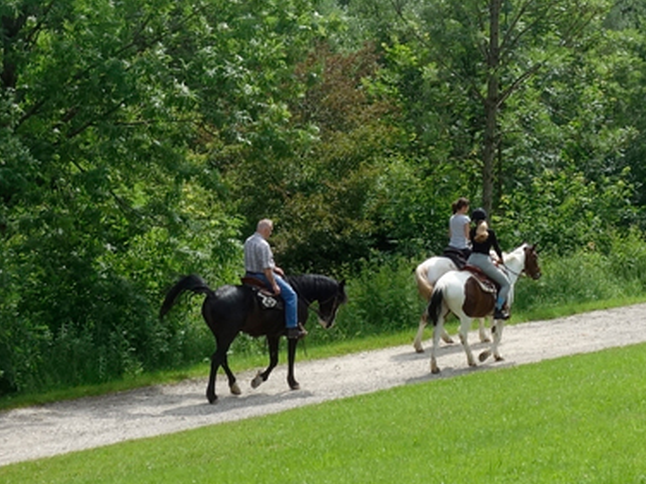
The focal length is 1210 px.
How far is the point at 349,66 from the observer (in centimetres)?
3548

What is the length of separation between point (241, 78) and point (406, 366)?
6.48 m

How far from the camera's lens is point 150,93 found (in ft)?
73.5

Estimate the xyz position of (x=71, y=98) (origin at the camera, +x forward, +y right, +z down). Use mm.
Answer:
(22825, -4683, -2673)

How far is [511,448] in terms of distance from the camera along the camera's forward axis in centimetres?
1203

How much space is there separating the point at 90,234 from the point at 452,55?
10221 mm

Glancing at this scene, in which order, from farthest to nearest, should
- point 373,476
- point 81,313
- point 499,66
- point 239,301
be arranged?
point 499,66, point 81,313, point 239,301, point 373,476

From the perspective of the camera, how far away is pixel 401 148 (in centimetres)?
3319

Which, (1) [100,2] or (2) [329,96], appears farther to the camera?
(2) [329,96]

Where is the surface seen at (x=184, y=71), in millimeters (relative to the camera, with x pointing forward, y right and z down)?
(23331, -2641, -3269)

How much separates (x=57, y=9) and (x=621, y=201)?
19519 millimetres

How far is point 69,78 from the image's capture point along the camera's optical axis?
22685mm

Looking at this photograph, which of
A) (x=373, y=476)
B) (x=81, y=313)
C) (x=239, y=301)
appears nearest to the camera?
(x=373, y=476)

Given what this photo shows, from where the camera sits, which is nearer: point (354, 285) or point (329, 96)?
point (354, 285)

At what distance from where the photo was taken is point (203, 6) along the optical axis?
79.0ft

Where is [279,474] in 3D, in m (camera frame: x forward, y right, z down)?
(12.64, -0.45, 2.42)

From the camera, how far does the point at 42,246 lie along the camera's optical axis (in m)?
23.3

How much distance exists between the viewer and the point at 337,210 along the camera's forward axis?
3019 cm

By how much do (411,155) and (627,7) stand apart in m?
26.6

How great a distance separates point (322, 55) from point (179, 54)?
11.3 meters

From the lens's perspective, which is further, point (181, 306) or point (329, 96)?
point (329, 96)

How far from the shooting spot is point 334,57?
114 feet

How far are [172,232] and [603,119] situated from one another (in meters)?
20.9
